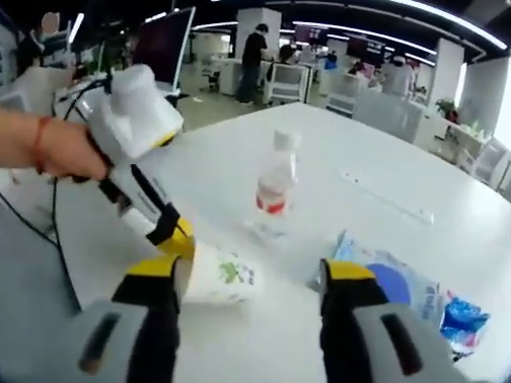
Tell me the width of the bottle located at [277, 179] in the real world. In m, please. 0.046
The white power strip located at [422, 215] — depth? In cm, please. 37.8
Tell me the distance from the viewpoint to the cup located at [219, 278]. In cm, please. 17.2
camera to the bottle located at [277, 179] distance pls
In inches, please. 10.4
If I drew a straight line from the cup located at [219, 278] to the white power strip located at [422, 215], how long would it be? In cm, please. 49.6
